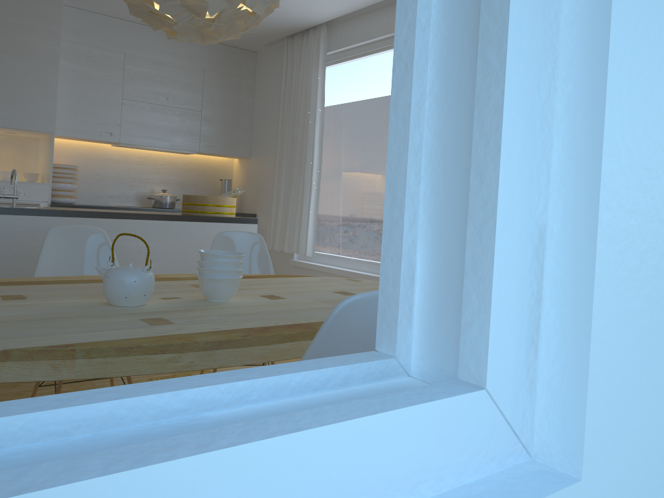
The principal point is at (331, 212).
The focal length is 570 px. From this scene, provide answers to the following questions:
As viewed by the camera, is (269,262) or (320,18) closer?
(269,262)

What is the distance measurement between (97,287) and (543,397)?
6.58ft

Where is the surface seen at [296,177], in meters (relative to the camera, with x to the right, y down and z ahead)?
(-0.34, -0.33, 5.35)

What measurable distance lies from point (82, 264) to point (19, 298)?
985 mm

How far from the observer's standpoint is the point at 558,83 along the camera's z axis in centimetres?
20

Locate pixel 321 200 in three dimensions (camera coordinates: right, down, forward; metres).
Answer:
(-0.10, -0.12, 5.35)

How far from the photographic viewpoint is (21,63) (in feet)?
15.4

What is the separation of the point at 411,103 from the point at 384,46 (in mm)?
4689

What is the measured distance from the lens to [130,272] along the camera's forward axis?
166 centimetres

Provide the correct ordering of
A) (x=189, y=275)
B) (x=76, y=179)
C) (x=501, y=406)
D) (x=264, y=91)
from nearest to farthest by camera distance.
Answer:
(x=501, y=406), (x=189, y=275), (x=76, y=179), (x=264, y=91)

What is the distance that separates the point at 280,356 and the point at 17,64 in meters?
4.35

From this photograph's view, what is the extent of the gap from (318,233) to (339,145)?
848 mm

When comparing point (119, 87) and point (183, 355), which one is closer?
point (183, 355)

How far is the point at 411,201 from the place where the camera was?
0.21m

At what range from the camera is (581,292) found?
7.3 inches

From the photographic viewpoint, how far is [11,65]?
4657 millimetres

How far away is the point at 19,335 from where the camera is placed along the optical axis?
4.15 feet

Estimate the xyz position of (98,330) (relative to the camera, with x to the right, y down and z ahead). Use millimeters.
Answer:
(-553, 278, 1358)

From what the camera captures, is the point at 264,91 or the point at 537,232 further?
the point at 264,91

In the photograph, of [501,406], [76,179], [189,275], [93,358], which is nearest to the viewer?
[501,406]

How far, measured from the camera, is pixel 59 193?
5.20m

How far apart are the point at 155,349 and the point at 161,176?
5043 mm

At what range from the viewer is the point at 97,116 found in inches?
207
